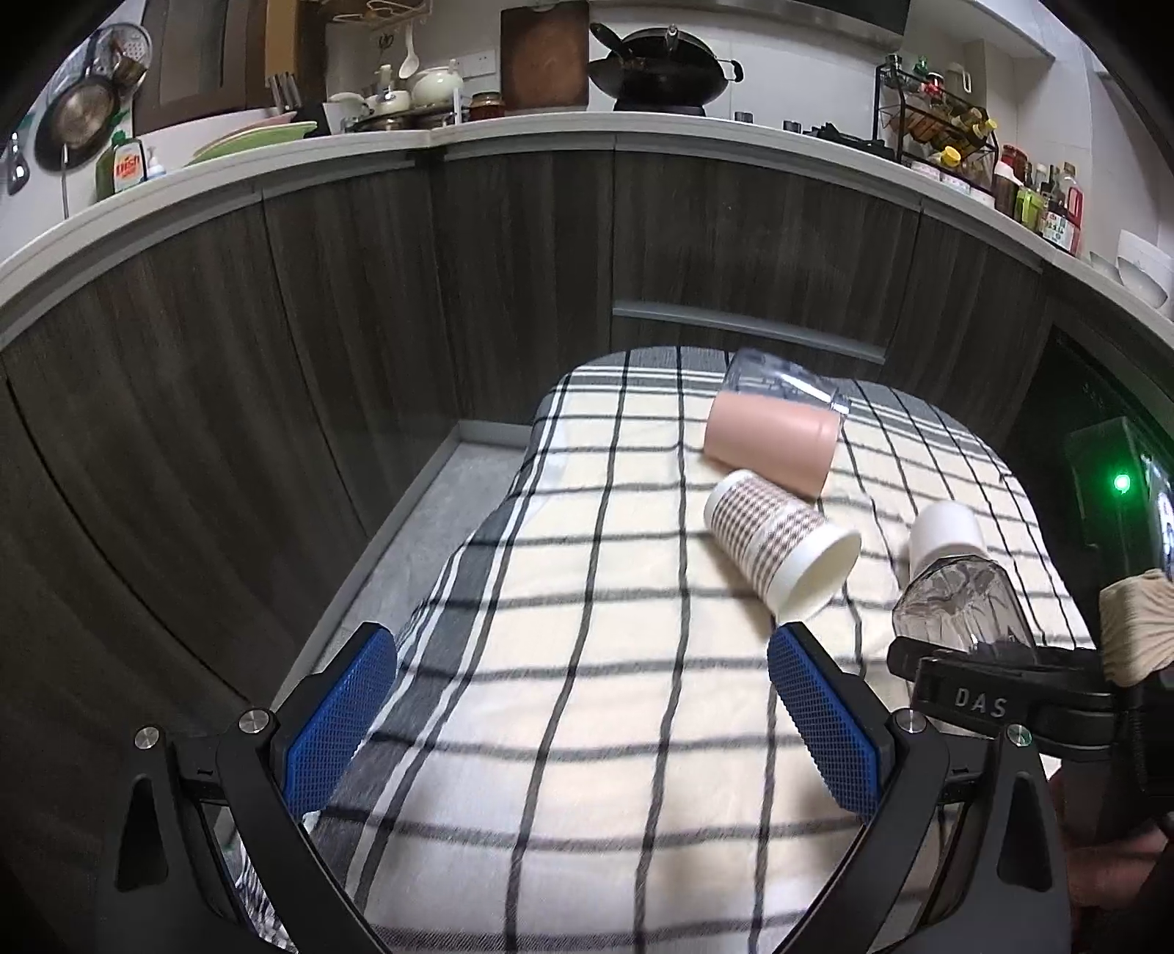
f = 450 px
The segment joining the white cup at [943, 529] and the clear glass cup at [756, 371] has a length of 22 centimeters.
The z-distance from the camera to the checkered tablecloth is 21 centimeters.
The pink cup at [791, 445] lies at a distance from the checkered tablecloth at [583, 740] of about 25 centimeters.
